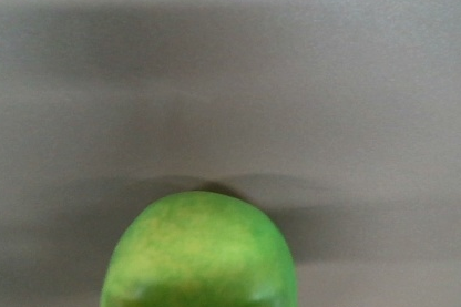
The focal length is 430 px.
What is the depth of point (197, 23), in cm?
17.6
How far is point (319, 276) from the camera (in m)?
0.219
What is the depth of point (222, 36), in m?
0.177
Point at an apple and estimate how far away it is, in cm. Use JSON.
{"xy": [198, 300], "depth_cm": 14.8}
